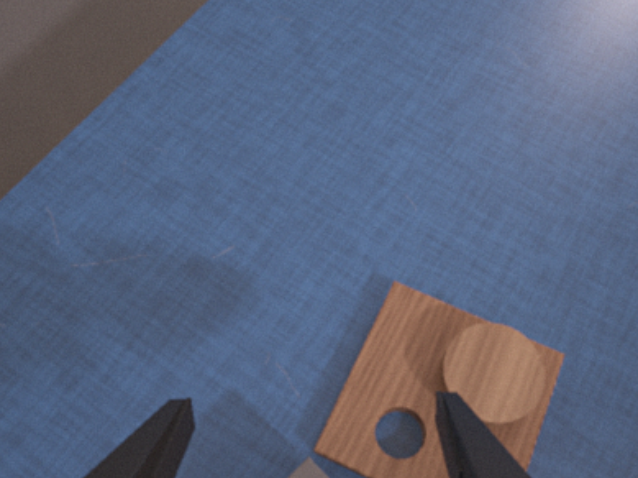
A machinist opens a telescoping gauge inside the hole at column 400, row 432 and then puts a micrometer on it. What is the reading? 1.8 centimetres
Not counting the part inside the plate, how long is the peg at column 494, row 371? 1.4 centimetres
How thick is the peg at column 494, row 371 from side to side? 3.5 centimetres
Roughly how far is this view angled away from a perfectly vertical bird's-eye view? 27 degrees
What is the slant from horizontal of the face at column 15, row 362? 0 degrees
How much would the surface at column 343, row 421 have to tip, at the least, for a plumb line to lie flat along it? 90 degrees
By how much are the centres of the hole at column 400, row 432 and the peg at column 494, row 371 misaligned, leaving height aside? 3.7 centimetres
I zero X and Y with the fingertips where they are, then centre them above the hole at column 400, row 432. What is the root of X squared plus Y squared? 2.8 centimetres
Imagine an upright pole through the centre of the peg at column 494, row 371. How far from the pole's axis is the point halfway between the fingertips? 6.4 centimetres
